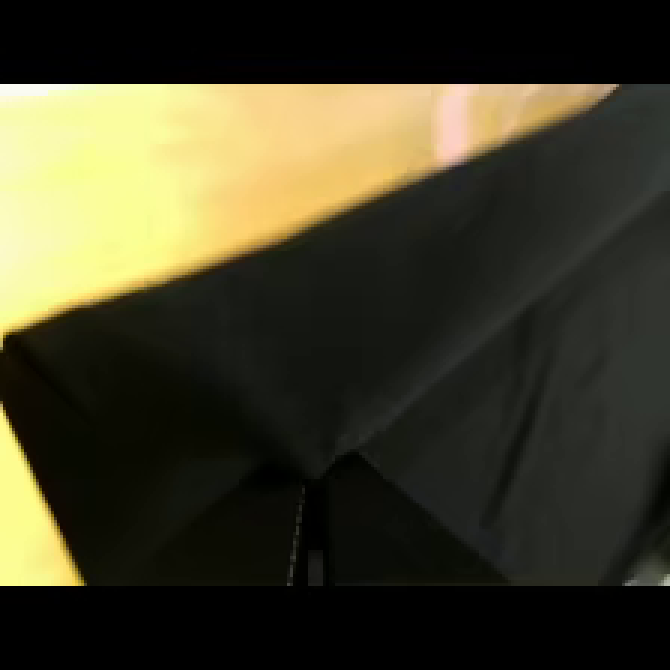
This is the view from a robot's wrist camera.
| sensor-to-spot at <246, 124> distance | 23.2cm |
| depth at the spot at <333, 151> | 25.9cm |
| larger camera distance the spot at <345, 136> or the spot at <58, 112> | the spot at <345, 136> |
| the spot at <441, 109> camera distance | 29.8cm |
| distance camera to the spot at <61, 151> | 19.1cm |
